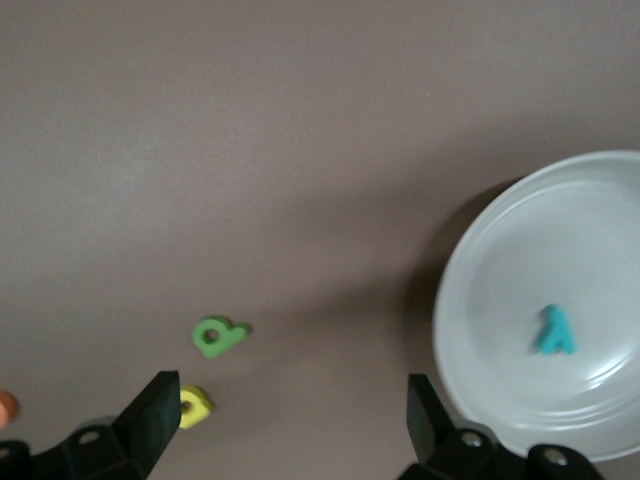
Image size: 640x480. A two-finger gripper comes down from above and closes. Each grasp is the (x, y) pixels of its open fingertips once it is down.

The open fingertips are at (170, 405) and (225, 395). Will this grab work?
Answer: Yes

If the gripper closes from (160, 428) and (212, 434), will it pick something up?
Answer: No

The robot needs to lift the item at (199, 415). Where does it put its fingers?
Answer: [[173, 401], [226, 408]]

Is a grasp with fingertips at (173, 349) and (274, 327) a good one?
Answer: Yes

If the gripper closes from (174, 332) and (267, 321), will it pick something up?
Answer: Yes

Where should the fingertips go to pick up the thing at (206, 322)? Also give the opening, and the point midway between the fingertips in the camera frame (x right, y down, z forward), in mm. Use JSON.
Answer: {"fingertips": [[195, 303], [242, 355]], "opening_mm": 47, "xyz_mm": [-69, 59, 257]}

